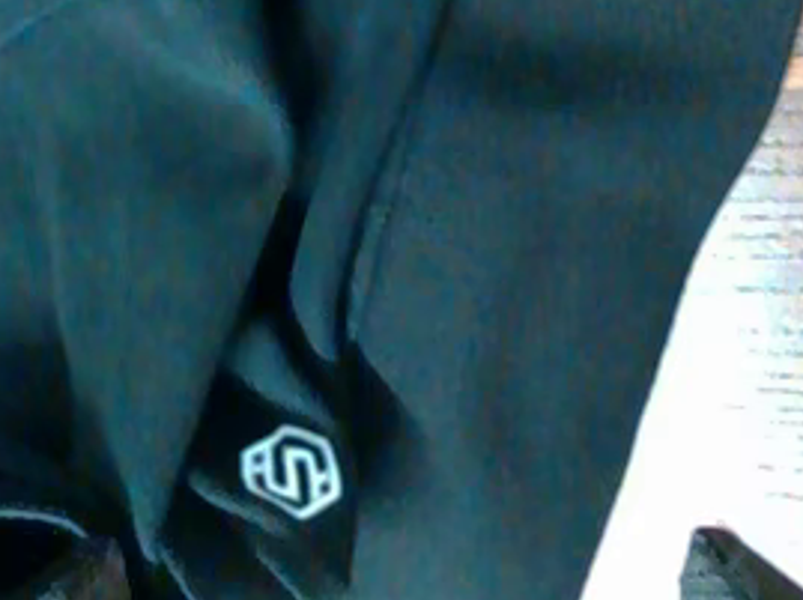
the small white logo at (291, 470) width across - 1.6 cm
the small white logo at (291, 470) depth - 18.5 cm
the small white logo at (291, 470) to the garment at (117, 97) straight line - 7.9 cm
